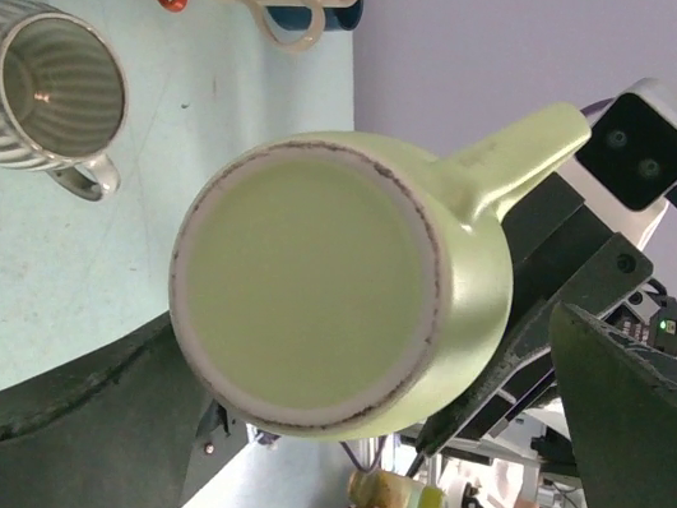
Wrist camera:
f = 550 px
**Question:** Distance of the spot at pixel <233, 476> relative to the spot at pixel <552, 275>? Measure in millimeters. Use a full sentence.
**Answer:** The straight-line distance between the spot at pixel <552, 275> and the spot at pixel <233, 476> is 573mm.

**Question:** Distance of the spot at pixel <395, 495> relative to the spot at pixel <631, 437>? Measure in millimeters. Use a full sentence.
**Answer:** The straight-line distance between the spot at pixel <631, 437> and the spot at pixel <395, 495> is 988mm.

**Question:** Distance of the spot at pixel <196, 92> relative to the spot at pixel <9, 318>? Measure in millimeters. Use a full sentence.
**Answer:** The straight-line distance between the spot at pixel <9, 318> and the spot at pixel <196, 92> is 260mm.

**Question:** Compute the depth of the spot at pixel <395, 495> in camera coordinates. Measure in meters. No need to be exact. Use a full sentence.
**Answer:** The distance between the lens and the spot at pixel <395, 495> is 0.99m.

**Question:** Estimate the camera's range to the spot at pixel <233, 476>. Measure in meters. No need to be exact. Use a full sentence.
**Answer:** The distance between the lens and the spot at pixel <233, 476> is 0.68m.

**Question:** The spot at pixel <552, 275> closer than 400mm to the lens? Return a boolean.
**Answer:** True

